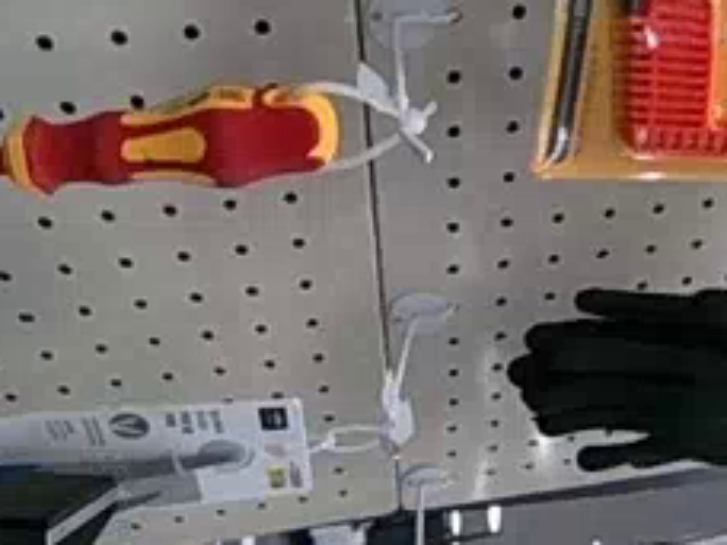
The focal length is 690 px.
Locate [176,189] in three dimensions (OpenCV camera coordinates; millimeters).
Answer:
(-88, -40, 343)

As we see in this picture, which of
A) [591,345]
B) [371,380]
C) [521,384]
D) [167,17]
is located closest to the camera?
[167,17]

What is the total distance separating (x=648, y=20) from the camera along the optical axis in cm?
21.2

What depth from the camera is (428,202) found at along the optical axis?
0.359 metres

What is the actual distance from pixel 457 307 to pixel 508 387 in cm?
8.6

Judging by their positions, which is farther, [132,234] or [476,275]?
[476,275]

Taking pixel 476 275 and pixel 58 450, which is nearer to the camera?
pixel 58 450

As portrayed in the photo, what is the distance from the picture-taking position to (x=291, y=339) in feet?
1.363

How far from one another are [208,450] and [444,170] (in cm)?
17.5

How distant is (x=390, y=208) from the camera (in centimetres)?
36.0

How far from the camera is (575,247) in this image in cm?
38.5

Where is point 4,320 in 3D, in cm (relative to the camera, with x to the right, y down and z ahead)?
(-18.5, 2.4, 38.7)

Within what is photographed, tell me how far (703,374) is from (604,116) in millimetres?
154

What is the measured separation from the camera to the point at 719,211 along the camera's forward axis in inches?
14.70

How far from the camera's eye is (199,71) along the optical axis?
304mm

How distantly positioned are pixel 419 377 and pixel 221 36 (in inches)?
9.68

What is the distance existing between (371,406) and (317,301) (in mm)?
101

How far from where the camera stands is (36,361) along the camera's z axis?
40.9cm

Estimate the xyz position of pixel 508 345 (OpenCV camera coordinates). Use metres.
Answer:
(0.093, 0.046, 0.433)

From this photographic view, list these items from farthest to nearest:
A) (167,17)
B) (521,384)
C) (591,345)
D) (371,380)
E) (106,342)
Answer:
1. (371,380)
2. (106,342)
3. (521,384)
4. (591,345)
5. (167,17)

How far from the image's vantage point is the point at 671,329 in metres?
0.324

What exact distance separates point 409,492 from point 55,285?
0.291 metres

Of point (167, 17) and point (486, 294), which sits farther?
point (486, 294)
